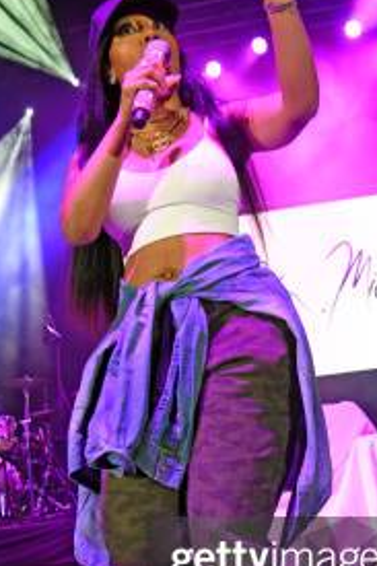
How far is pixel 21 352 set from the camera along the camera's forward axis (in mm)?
9316

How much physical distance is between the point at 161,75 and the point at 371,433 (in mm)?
1812

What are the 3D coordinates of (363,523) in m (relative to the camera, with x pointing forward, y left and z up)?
(2.77, -0.60, -0.83)

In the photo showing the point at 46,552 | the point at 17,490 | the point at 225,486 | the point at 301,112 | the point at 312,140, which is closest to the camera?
the point at 225,486

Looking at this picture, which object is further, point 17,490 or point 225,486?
point 17,490

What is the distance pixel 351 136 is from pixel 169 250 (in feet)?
25.5

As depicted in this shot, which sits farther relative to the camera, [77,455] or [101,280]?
[101,280]

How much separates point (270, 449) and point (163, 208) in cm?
56

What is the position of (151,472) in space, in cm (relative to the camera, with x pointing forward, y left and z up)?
(159, 7, -37)

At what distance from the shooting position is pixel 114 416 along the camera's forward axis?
5.33 ft

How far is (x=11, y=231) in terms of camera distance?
31.3 ft

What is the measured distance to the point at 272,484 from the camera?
5.11 ft

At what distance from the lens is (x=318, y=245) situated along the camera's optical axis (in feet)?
27.9

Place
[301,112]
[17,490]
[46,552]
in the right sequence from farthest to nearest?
[17,490] > [46,552] > [301,112]

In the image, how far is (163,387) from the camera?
163cm

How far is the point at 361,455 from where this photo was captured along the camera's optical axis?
9.29 feet

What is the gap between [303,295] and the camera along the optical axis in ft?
27.6

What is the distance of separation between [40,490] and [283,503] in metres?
5.24

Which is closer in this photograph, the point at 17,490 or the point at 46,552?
the point at 46,552

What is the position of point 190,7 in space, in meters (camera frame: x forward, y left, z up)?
(8.13, -0.03, 2.57)

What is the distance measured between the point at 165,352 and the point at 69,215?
1.11ft

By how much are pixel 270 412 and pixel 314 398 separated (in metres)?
0.11

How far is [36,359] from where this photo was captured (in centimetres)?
934
